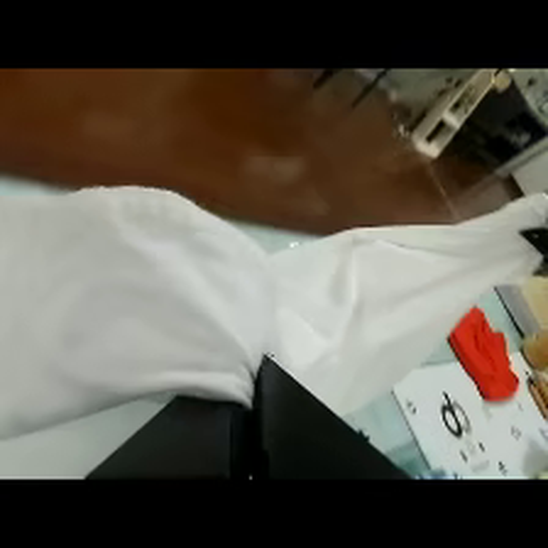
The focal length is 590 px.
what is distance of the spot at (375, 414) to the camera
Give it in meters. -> 0.878m
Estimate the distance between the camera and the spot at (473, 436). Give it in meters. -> 1.069m
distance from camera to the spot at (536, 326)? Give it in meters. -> 1.807m
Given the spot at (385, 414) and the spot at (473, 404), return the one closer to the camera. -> the spot at (385, 414)
